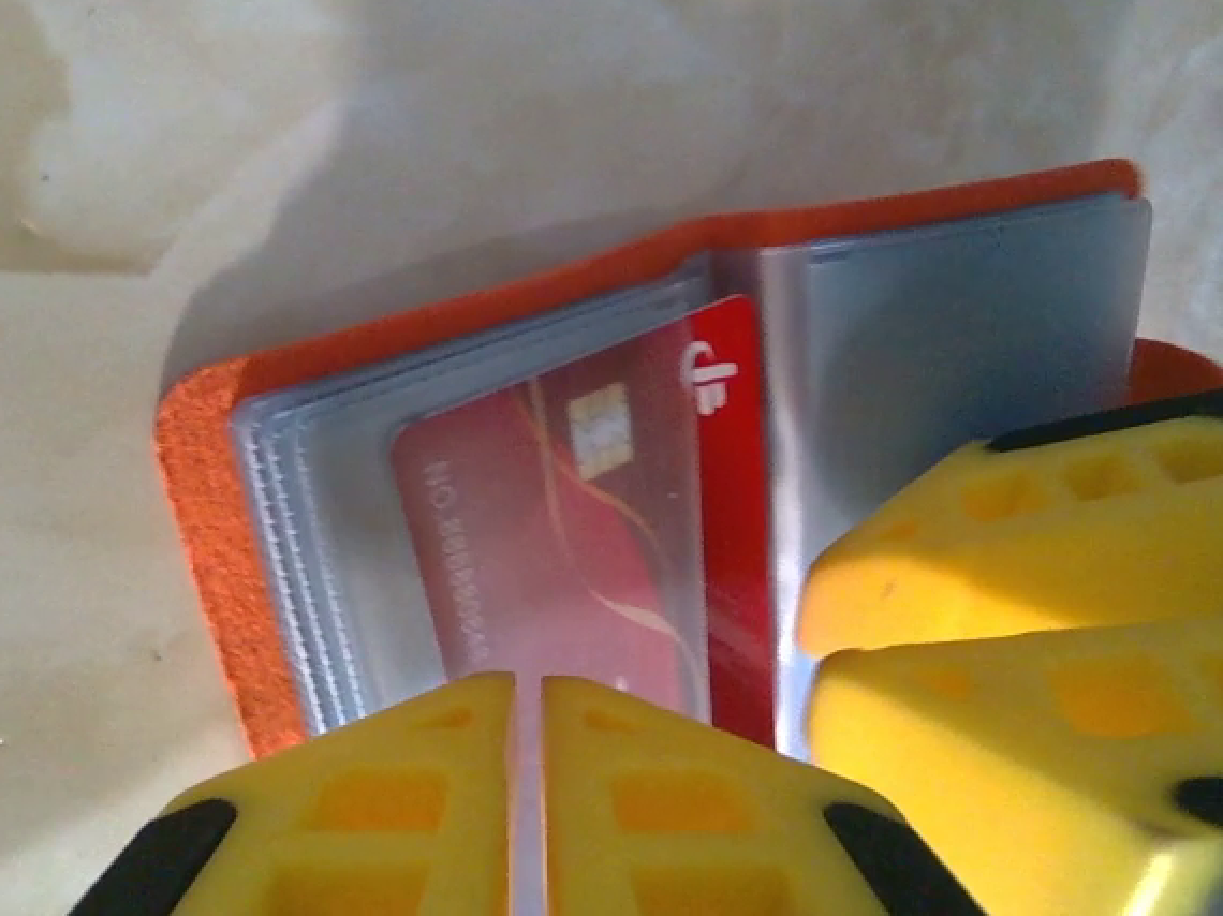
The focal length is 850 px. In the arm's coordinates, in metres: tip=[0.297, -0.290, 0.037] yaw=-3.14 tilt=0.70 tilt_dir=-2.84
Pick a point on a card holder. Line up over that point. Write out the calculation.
Card holder: pixel (945, 380)
Going straight down, the gripper lands at: (471, 672)
Error right in the image ≈ 0.079 m
Error up in the image ≈ 0.028 m
Image right, in the arm's axes = (cos(yaw), sin(yaw)) = (cos(-3.14), sin(-3.14)) = (-1.000, -0.002)
Image up, in the arm's axes = (-sin(yaw), cos(yaw)) = (0.002, -1.000)
Move = error right × image right + error up × image up = 0.079 × (-1.000, -0.002) + 0.028 × (0.002, -1.000) = (-0.079, -0.028) m
Goal = tip + move = (0.297, -0.290) + (-0.079, -0.028) = (0.218, -0.318) m
Length of the move = √((-0.079)² + (-0.028)²) = 0.084 m
Lined up before moving (within 0.02 m)? 0.084 ≥ 0.02, so no
